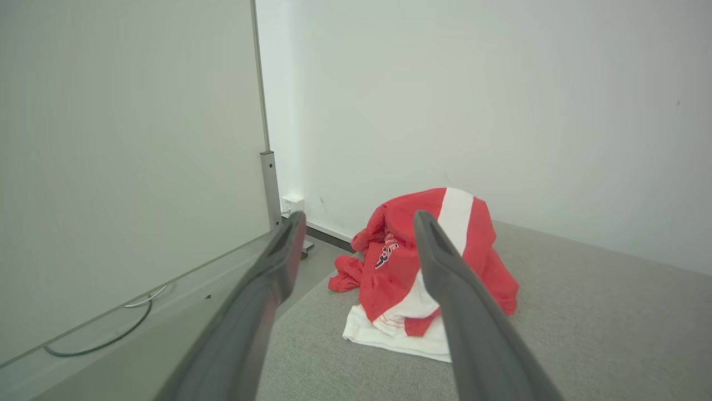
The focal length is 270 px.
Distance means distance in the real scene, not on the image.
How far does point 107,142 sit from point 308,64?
0.581m

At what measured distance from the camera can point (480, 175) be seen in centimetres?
65.6

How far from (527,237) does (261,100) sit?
2.609 ft

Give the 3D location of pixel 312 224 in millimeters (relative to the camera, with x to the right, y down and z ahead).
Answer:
(-174, 44, 1055)

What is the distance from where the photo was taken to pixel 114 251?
0.611 meters

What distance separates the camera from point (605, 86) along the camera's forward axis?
0.480 m

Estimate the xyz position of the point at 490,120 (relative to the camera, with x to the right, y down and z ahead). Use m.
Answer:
(0.309, -0.214, 0.608)

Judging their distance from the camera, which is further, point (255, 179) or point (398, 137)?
point (255, 179)

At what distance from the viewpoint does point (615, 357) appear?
0.767 ft

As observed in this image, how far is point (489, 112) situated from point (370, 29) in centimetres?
38.3

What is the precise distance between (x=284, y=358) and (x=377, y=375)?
3.75 inches

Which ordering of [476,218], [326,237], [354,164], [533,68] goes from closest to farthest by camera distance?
[476,218] → [533,68] → [354,164] → [326,237]

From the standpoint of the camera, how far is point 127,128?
1.887ft

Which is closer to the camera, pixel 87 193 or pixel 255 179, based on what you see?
pixel 87 193

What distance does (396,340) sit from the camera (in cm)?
26.7

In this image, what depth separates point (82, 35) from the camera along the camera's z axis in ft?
1.556

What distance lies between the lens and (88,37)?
481 millimetres

